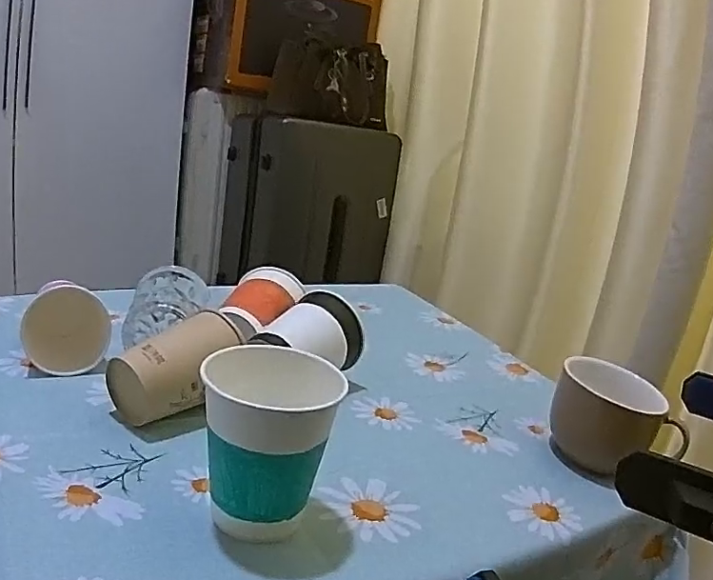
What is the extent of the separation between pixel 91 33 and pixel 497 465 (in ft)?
5.25

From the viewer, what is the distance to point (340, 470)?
379 mm

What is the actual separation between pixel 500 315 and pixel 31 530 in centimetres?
116.2

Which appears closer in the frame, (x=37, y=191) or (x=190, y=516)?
(x=190, y=516)

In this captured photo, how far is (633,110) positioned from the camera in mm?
982

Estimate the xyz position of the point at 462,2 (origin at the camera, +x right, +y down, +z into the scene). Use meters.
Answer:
(0.289, -0.713, 1.320)

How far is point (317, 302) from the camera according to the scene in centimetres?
49.2

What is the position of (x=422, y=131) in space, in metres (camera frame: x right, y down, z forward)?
(0.177, -0.402, 1.459)

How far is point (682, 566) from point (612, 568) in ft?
0.34

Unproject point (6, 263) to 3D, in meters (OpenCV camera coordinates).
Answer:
(-1.018, -0.119, 1.525)

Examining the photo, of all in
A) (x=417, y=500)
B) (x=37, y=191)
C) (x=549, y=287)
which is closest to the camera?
(x=417, y=500)

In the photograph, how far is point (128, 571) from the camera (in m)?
0.25

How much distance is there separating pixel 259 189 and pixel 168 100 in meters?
0.50

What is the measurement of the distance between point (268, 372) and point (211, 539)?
98 millimetres

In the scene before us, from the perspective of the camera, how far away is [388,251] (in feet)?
5.17

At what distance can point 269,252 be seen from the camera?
143.4 centimetres

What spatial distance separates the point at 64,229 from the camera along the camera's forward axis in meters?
1.59

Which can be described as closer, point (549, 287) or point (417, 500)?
point (417, 500)

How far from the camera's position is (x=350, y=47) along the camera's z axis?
1.47m

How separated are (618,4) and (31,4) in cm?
144.2

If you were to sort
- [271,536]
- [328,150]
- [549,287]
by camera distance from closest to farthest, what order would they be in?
[271,536] < [549,287] < [328,150]

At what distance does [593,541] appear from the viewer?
36.9 centimetres

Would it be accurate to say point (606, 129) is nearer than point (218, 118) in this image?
Yes
